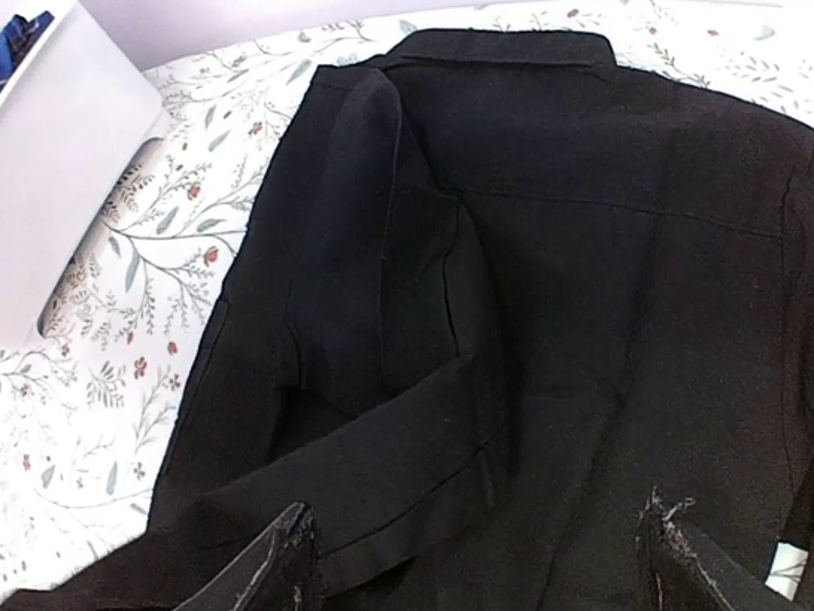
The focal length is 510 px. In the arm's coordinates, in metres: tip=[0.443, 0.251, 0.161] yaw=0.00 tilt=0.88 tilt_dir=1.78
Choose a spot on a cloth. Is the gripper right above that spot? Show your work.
Cloth: at (625, 261)
Where the gripper would land: (554, 496)
Gap right in the image ≈ 0.044 m
Gap up in the image ≈ 0.113 m
Image right, in the arm's axes = (cos(yaw), sin(yaw)) = (cos(0.00), sin(0.00)) = (1.000, 0.000)
Image up, in the arm's axes = (-sin(yaw), cos(yaw)) = (0.000, 1.000)
Move = gap right * image right + gap up * image up = 0.044 * (1.000, 0.000) + 0.113 * (0.000, 1.000) = (0.044, 0.113) m
Goal = tip + move = (0.443, 0.251) + (0.044, 0.113) = (0.487, 0.364) m
Distance to move = sqrt(0.044^2 + 0.113^2) = 0.121 m
Lined up (within 0.02 m)? 0.121 >= 0.02, so no
